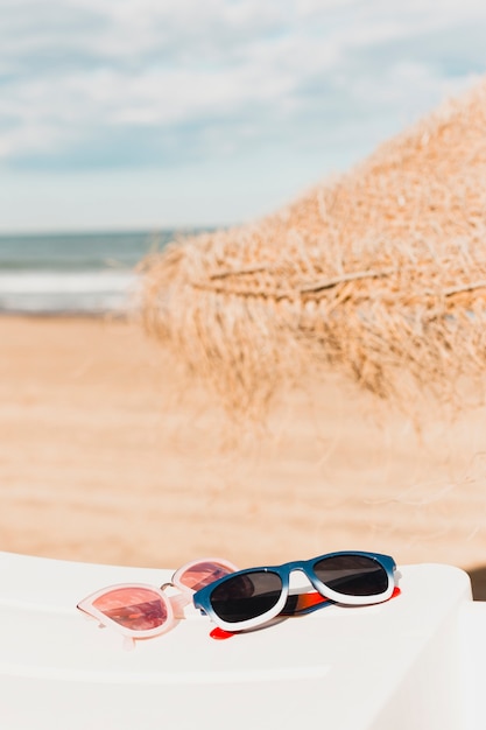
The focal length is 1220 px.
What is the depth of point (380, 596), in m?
0.836
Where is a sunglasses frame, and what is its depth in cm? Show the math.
Pixel: (286, 588)
Edges: (197, 606), (395, 569)
Size in the image = √((395 − 197)² + (606 − 569)²) = 201 px
Actual size ≈ 13.9 cm
Distance = focal length × actual size ÷ size in the image = 1220 × 13.9 ÷ 201 = 84.4 cm
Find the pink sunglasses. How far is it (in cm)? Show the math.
Pixel: (152, 601)
Edges: (98, 620), (237, 568)
Size in the image = √((237 − 98)² + (620 − 568)²) = 148 px
Actual size ≈ 10.3 cm
Distance = focal length × actual size ÷ size in the image = 1220 × 10.3 ÷ 148 = 84.9 cm
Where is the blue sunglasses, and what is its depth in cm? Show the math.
Pixel: (274, 588)
Edges: (195, 604), (395, 569)
Size in the image = √((395 − 195)² + (604 − 569)²) = 203 px
Actual size ≈ 14.0 cm
Distance = focal length × actual size ÷ size in the image = 1220 × 14.0 ÷ 203 = 84.1 cm
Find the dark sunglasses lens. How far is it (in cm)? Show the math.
Pixel: (352, 575)
Edges: (314, 567), (387, 582)
Size in the image = √((387 − 314)² + (582 − 567)²) = 75 px
Actual size ≈ 5.2 cm
Distance = focal length × actual size ÷ size in the image = 1220 × 5.2 ÷ 75 = 84.6 cm
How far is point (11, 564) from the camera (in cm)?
95.7
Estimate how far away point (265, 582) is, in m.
0.840
